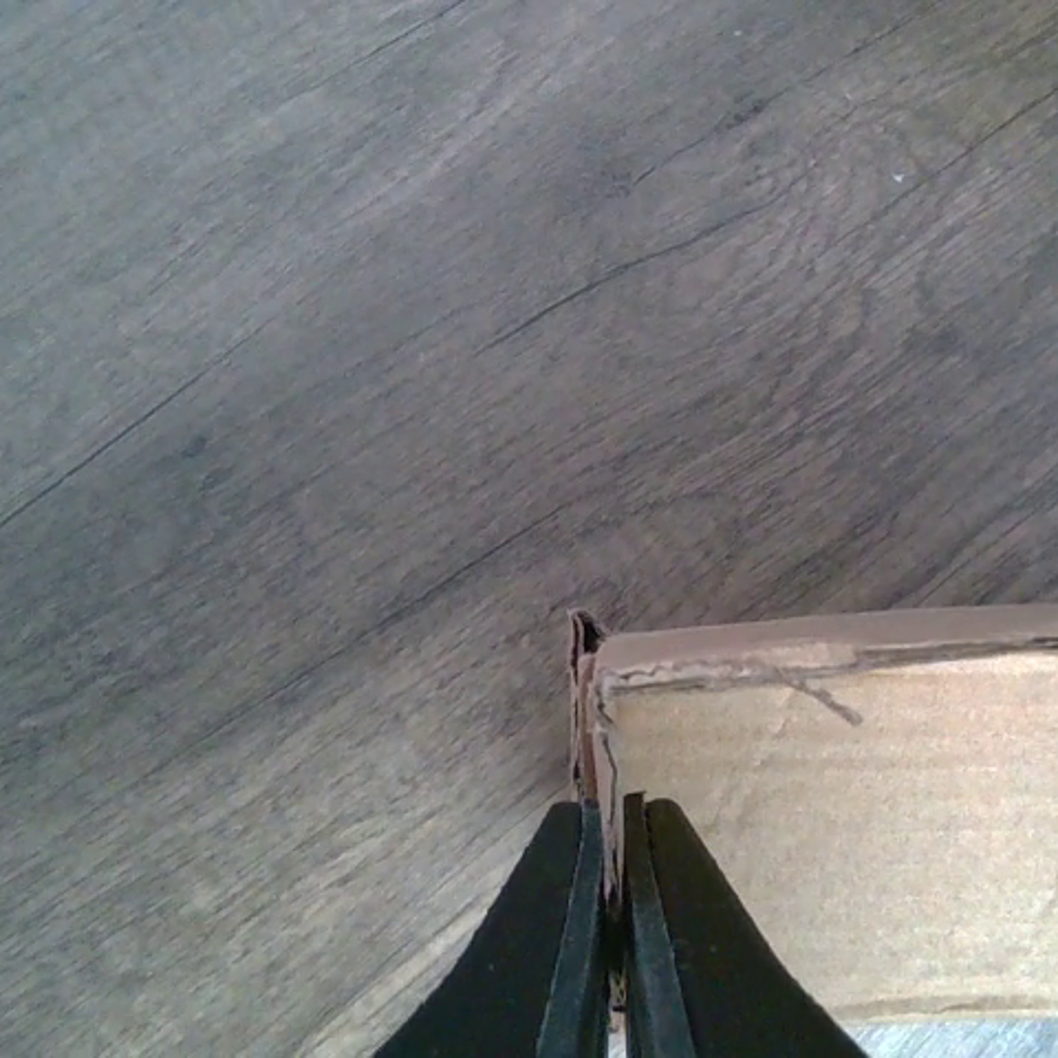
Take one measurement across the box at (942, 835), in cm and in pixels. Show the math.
Actual size: about 9.1 cm
Edge pixels: (938, 612), (947, 1017)
Apparent size = sqrt((947 - 938)^2 + (1017 - 612)^2) = 405 px
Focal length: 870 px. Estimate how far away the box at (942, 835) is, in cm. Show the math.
Depth = focal length * actual size / apparent size = 870 * 9.1 / 405 = 19.5 cm
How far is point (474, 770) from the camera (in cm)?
19.6
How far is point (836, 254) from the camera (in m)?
0.225
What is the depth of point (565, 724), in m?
0.199
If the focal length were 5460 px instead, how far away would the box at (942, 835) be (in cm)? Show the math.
Depth = focal length * actual size / apparent size = 5460 * 9.1 / 405 = 122.7 cm
